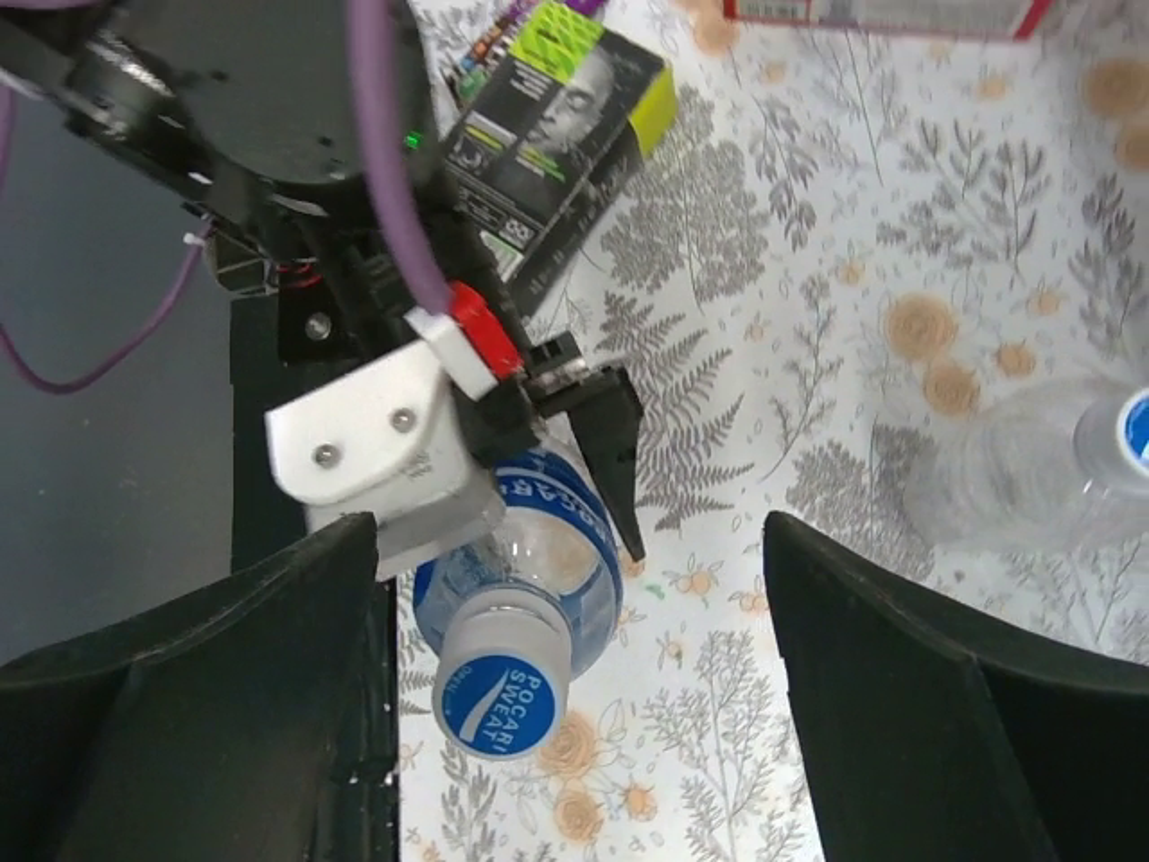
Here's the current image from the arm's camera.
Hey, how wide's the blue-white cap located at 505,659, in centimeters? Answer: About 2.8 cm.
What distance is the bottle located at 1047,474 from the camera at, in centimeters? Answer: 23.8 cm.
gripper aperture needed for the label located at 499,710, in centimeters? Answer: I'd estimate 2.4 cm.
